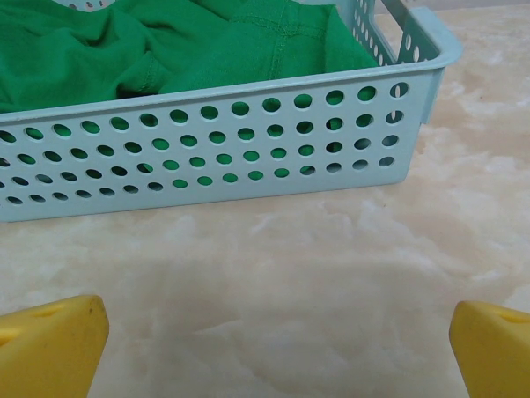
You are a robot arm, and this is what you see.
In the gripper's own coordinates, how far up or down is the green cloth @ (224, 33) from its approach axis? Give it in cm. Just the number. Positive means down.
-6.6

How big is the sideways gap from the hand to the green cloth @ (224, 33), and which way? Give it in cm. Just the number. Positive means left.
3.1

